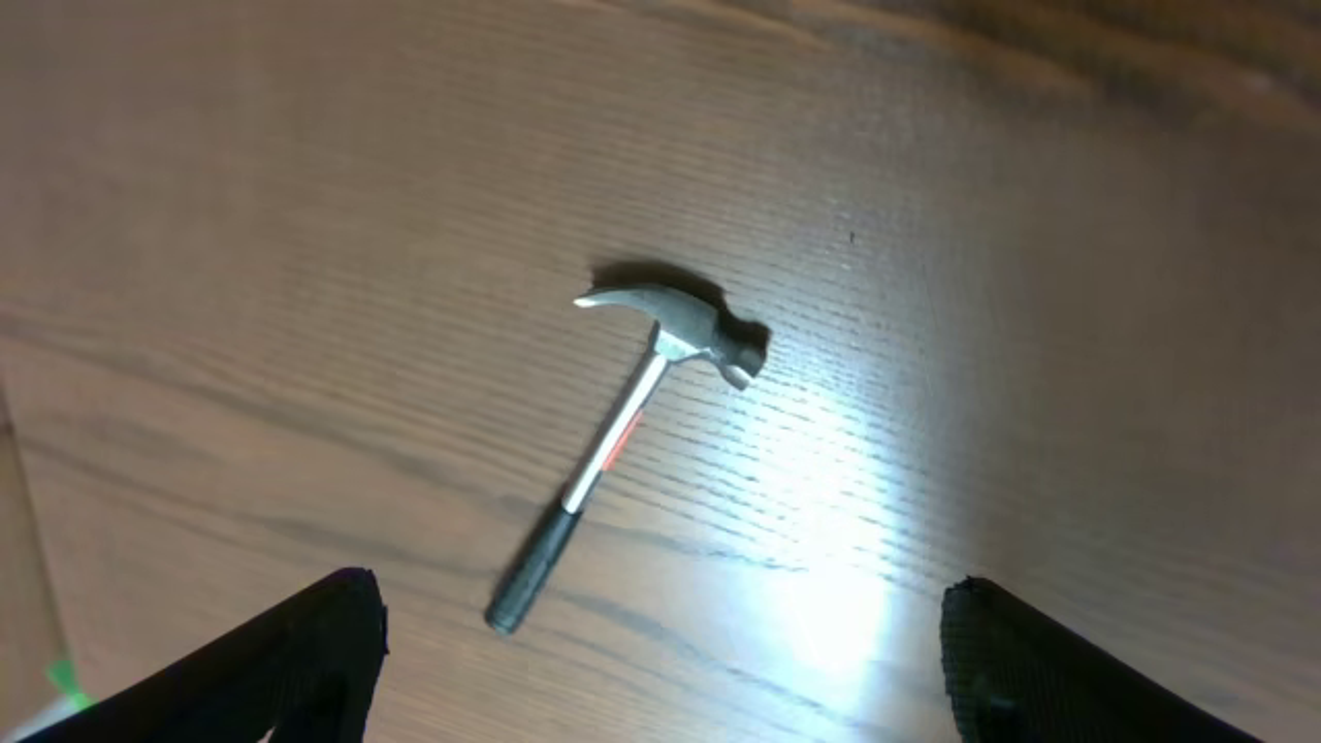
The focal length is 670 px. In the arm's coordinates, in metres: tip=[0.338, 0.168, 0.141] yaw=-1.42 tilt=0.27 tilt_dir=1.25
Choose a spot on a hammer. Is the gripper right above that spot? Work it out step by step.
Hammer: at (694, 333)
Where the gripper would land: (767, 330)
Gap right in the image ≈ -0.023 m
Gap up in the image ≈ 0.000 m
Image right, in the arm's axes = (cos(yaw), sin(yaw)) = (cos(-1.42), sin(-1.42)) = (0.150, -0.989)
Image up, in the arm's axes = (-sin(yaw), cos(yaw)) = (0.989, 0.150)
Move = gap right × image right + gap up × image up = -0.023 × (0.150, -0.989) + 0.000 × (0.989, 0.150) = (-0.003, 0.023) m
New position = tip + move = (0.338, 0.168) + (-0.003, 0.023) = (0.335, 0.191) m
Distance to move = √((-0.003)² + 0.023²) = 0.023 m
Lined up (within 0.02 m)? 0.023 ≥ 0.02, so no
